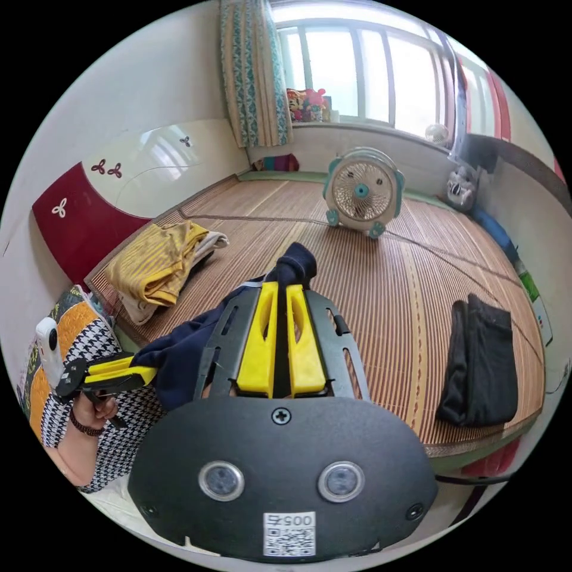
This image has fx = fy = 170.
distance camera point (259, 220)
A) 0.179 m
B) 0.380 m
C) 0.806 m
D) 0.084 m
C)
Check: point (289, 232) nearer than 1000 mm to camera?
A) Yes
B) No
A)
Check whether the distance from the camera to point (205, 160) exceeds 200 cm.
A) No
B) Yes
A)
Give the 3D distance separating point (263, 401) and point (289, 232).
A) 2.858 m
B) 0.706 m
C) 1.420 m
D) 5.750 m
B)
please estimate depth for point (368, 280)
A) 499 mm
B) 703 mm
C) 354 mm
A)
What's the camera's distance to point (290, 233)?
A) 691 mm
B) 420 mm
A)
